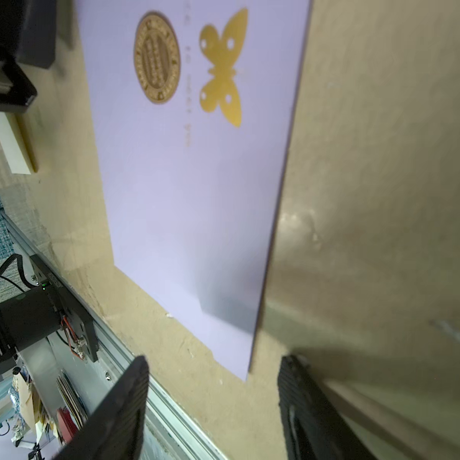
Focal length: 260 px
Looking at the image, how far left or right of the fingertips is the round gold seal located at (156, 46)?
A) 2.1 cm to the right
B) 2.1 cm to the left
B

To point the jaws dead-on at the gold butterfly located at (220, 50), how much should they move horizontally and vertically in the end effector's frame?
A) 0.1 cm to the right, 9.7 cm up
B) 0.1 cm to the right, 9.7 cm down
A

What's the image-vertical offset of the round gold seal located at (156, 46) from the gripper's line in the wrist camera?
A) 10.0 cm down
B) 10.0 cm up
B

How far ahead of the fingertips is the round gold seal located at (156, 46), measured along the gripper's pointing direction?
A) 6.5 cm
B) 4.1 cm
B

